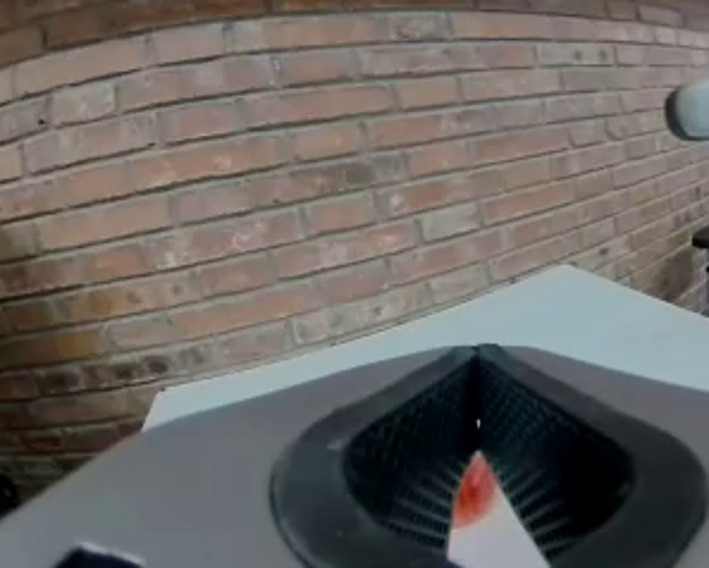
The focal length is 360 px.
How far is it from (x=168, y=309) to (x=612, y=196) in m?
0.888

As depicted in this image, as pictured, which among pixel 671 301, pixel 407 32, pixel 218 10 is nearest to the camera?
pixel 218 10

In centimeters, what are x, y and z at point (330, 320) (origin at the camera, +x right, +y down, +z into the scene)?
(-3.9, 6.0, 62.3)

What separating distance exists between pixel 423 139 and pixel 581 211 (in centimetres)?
39.1

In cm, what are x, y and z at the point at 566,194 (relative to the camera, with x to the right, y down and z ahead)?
(42.6, -17.0, 62.7)

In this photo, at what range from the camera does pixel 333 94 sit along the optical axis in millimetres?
508

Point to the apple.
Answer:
(471, 485)

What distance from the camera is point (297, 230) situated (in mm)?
568

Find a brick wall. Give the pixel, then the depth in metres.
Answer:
(313, 125), 0.522 metres

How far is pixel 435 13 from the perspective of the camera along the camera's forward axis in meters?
0.479

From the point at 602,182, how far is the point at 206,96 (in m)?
0.779

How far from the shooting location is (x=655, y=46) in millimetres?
545

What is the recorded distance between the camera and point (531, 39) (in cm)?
51.1

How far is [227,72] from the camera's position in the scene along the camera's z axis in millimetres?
476

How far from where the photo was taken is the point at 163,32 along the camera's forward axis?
441 millimetres

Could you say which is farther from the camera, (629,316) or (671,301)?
(671,301)

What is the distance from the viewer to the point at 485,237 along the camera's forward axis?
0.624m

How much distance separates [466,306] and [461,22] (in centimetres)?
51.4

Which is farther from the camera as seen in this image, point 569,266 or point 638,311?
point 569,266
